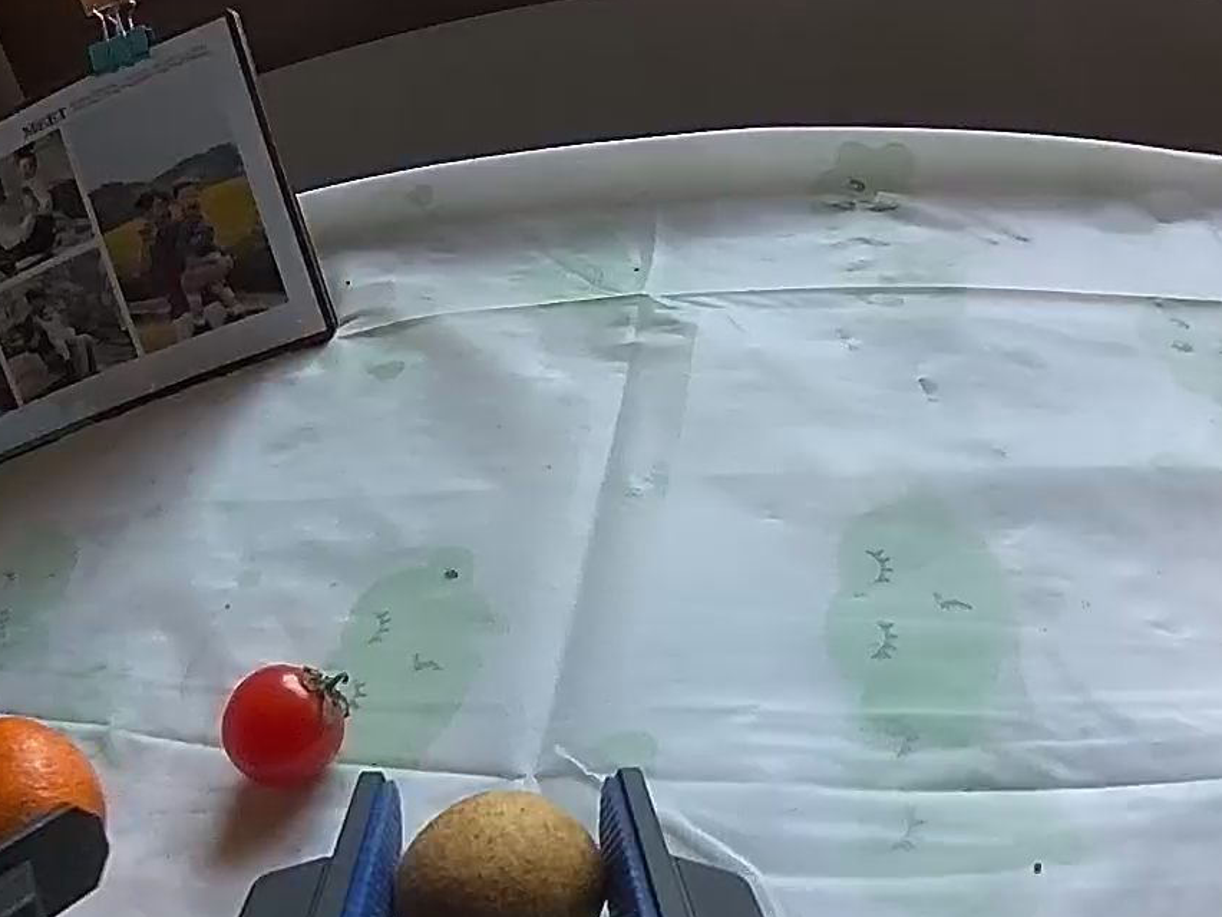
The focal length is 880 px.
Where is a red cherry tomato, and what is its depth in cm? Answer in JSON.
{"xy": [280, 723], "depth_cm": 18.4}
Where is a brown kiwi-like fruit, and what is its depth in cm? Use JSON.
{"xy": [504, 878], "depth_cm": 10.8}
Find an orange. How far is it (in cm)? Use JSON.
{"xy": [9, 768], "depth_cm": 14.9}
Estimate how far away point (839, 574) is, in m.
0.196
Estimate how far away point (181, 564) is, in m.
0.262
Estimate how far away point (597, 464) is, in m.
0.243
